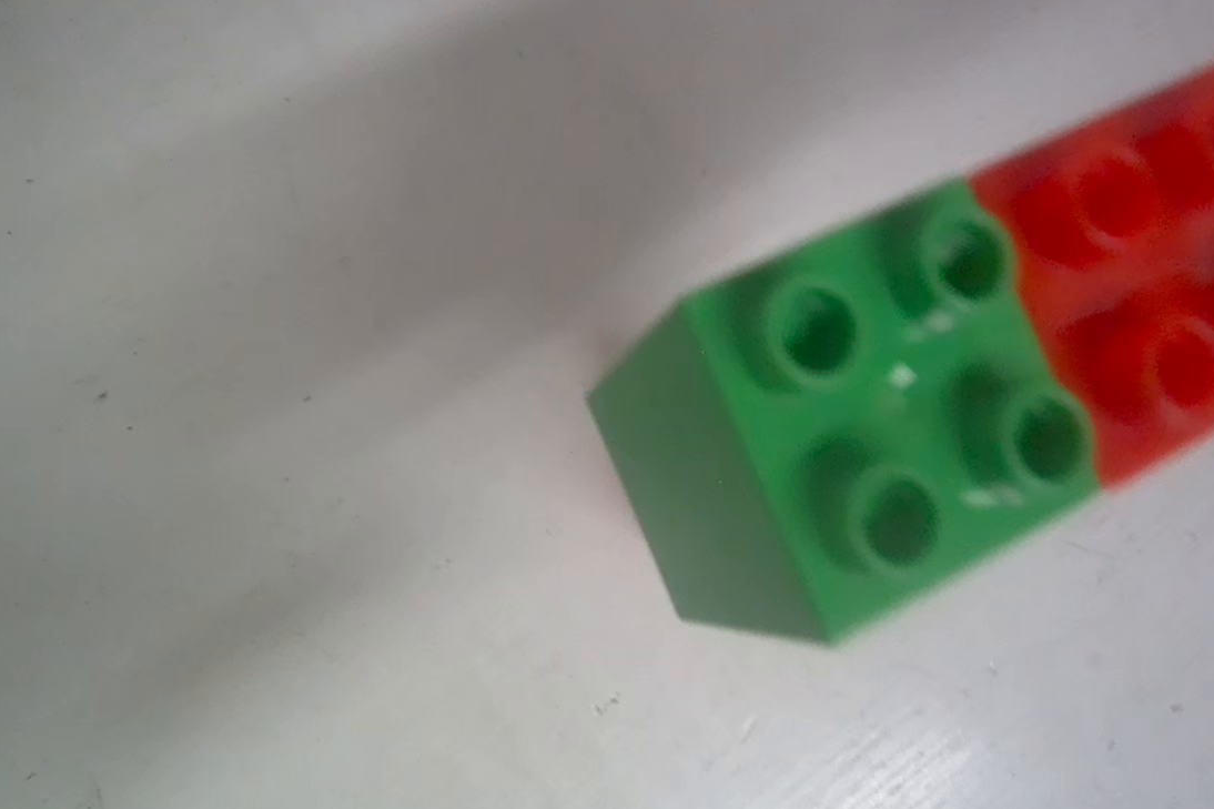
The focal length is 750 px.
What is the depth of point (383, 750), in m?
0.183
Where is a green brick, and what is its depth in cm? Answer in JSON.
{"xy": [841, 424], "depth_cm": 6.6}
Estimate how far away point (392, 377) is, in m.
0.193
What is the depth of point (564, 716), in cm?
19.1
